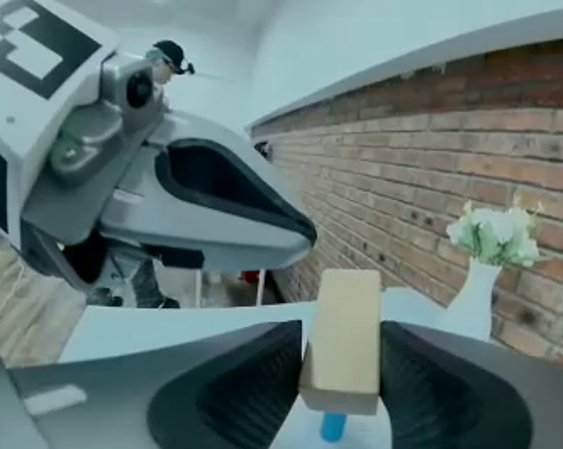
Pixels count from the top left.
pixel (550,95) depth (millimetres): 303
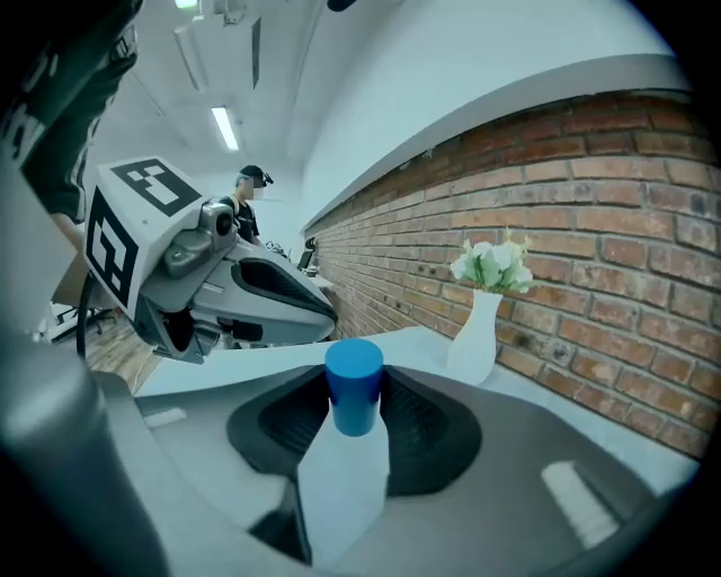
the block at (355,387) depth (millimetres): 85
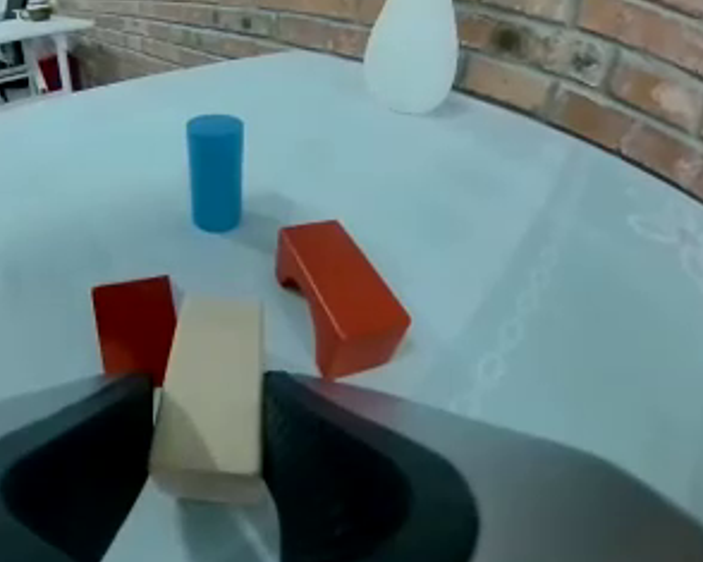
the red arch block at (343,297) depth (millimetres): 138
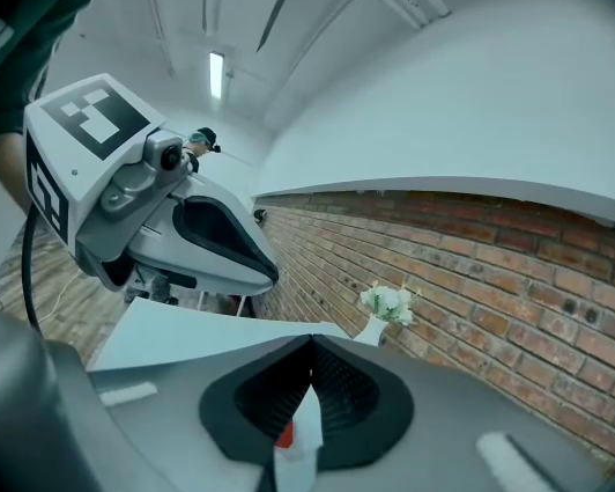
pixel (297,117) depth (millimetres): 2395
